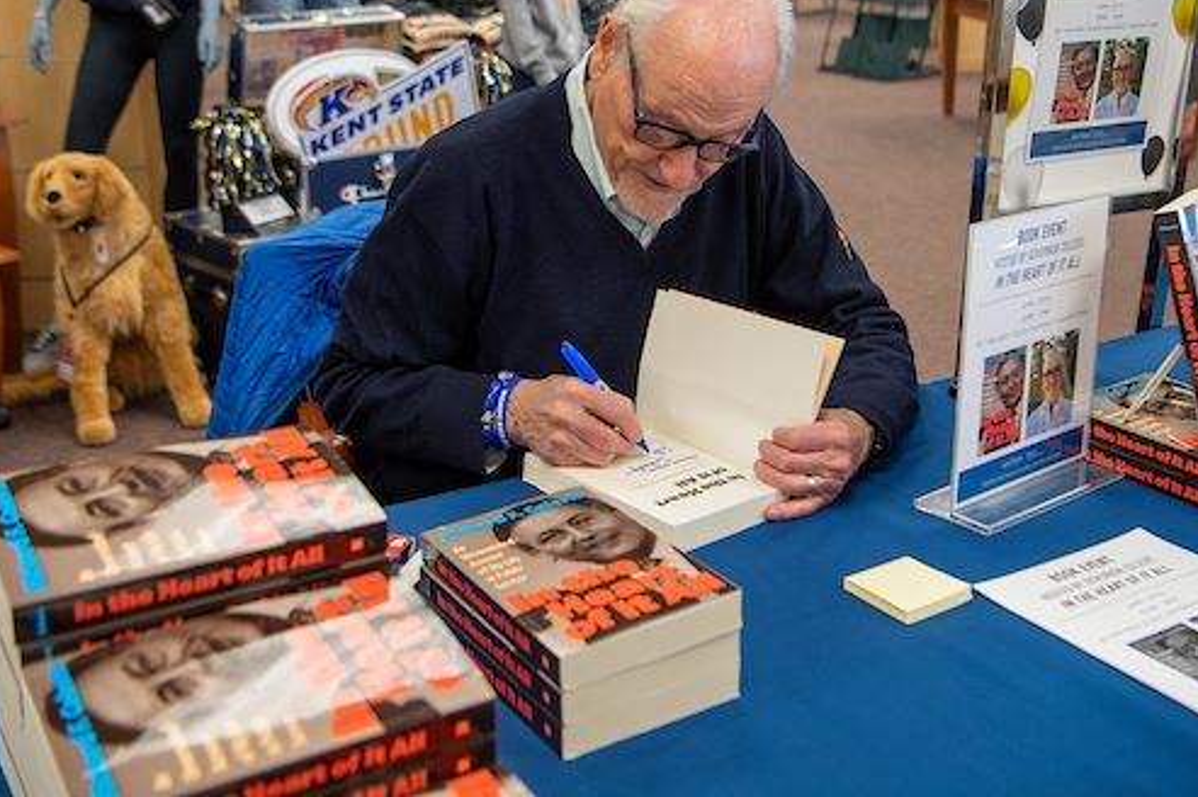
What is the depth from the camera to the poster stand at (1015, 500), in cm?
141.1
